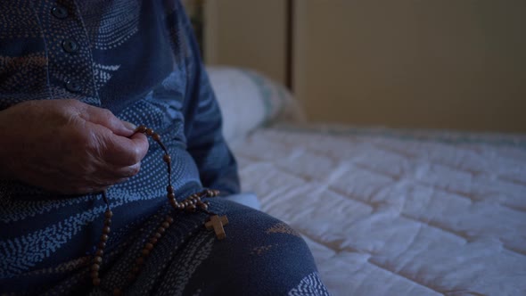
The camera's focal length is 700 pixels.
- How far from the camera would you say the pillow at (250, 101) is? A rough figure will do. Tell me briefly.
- Roughly 1.73 metres from the viewpoint.
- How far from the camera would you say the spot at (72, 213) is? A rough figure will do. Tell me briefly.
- Roughly 0.71 metres from the viewpoint.
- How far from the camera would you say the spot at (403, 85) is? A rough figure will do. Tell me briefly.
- Roughly 2.34 metres from the viewpoint.
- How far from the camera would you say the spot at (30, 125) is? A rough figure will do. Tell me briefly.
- Roughly 0.66 metres from the viewpoint.
